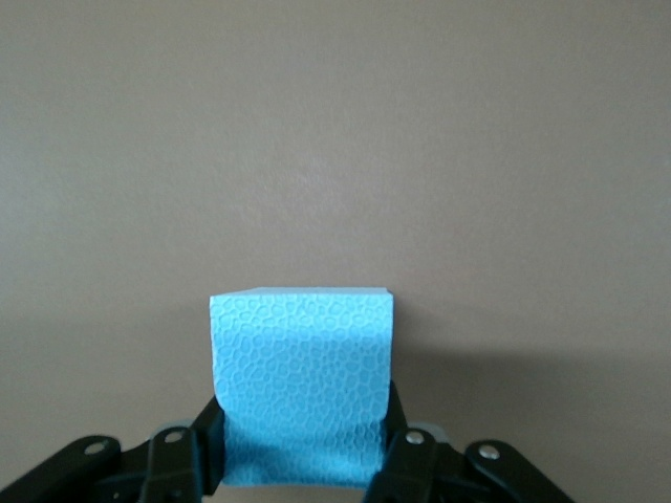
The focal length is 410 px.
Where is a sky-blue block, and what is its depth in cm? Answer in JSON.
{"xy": [301, 355], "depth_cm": 12.7}
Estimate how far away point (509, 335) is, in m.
0.185
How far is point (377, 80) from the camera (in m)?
0.200
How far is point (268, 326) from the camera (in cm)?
12.7
